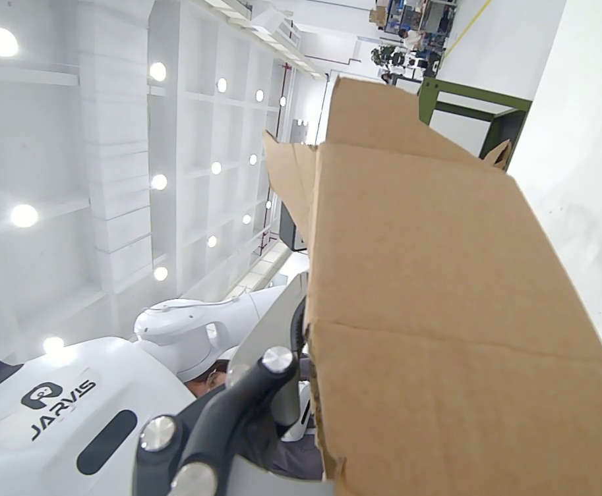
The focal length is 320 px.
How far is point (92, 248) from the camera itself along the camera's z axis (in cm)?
425.3

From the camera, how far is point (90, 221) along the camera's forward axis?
13.612 feet

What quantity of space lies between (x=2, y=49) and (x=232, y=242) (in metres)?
4.33

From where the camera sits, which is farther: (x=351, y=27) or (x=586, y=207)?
(x=351, y=27)

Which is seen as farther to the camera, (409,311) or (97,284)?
(97,284)

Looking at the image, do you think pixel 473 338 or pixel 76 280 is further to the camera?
pixel 76 280

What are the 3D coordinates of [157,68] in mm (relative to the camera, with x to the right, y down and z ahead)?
(-1949, -2419, 4432)

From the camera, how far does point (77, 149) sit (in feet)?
12.56

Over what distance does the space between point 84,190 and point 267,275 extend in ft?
12.04

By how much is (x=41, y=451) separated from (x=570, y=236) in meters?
0.59

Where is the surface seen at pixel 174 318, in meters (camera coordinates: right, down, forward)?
(-0.211, 0.116, 0.523)

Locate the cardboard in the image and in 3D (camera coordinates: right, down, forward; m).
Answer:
(454, 344), at (0.033, 0.021, 0.065)

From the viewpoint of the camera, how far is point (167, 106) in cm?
460.3

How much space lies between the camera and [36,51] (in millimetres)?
3152

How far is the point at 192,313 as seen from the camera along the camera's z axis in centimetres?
53.2

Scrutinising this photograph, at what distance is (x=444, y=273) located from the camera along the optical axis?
0.08m

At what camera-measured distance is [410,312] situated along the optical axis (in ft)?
0.23

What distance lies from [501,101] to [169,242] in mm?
4999
